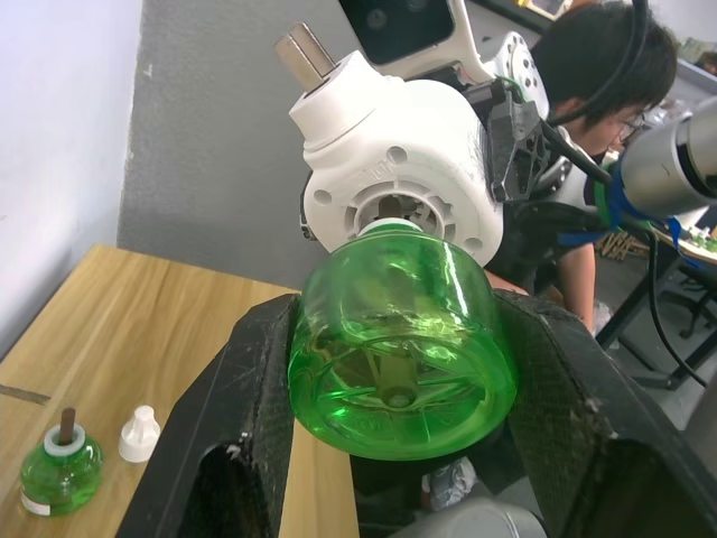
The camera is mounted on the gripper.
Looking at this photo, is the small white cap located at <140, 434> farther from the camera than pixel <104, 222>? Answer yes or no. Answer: no
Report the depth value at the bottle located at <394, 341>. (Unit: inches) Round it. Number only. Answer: 3
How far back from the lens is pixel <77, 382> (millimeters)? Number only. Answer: 347
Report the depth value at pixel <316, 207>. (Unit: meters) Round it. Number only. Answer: 0.13
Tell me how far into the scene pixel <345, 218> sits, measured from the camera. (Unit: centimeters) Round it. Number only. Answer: 14
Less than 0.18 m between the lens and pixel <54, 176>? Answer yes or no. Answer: no
